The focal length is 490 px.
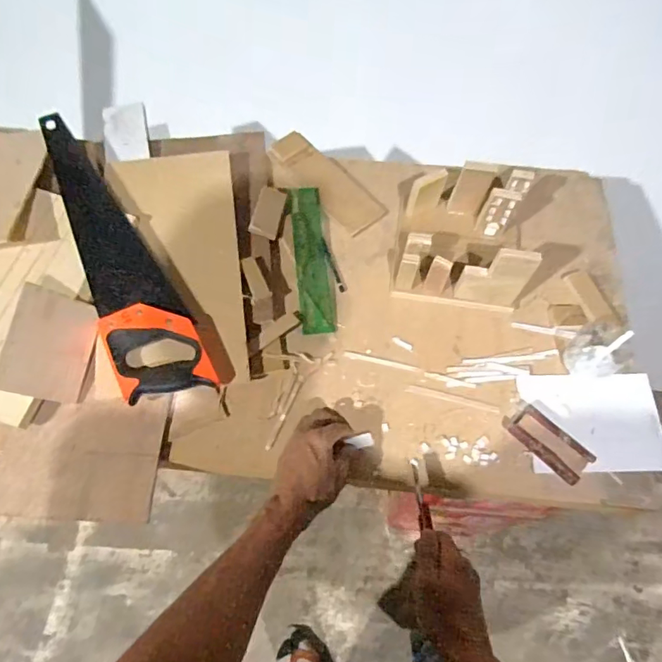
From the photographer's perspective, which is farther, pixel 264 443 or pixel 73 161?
pixel 73 161

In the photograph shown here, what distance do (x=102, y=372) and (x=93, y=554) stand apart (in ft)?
2.610

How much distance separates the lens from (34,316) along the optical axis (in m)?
0.563

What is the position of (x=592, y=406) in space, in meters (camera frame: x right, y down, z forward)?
(0.335, 0.097, 0.628)

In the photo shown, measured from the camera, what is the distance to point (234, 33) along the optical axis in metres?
1.348

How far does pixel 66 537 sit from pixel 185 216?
3.089 feet

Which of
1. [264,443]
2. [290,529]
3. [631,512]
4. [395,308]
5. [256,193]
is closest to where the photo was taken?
[290,529]

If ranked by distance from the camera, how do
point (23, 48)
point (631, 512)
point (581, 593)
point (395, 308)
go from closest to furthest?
point (395, 308)
point (23, 48)
point (581, 593)
point (631, 512)

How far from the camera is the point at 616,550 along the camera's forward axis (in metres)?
1.225

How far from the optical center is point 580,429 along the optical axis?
62.2cm

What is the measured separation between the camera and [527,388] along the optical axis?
640 mm

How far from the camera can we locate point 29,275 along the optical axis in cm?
61.4

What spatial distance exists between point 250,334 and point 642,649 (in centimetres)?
115.3

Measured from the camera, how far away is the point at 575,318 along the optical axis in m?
0.682

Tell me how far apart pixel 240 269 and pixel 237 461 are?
0.257 meters

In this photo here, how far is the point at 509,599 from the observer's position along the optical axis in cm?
118.4

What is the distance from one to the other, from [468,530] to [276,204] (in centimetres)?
93.8

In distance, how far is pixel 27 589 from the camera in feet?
3.789

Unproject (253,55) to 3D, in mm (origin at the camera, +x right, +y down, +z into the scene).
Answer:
(-223, -794, 1411)

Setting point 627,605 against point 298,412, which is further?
point 627,605

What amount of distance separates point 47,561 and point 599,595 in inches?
52.61

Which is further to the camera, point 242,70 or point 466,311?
point 242,70

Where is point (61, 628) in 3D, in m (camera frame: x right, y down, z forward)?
(-0.614, 0.678, 1.117)
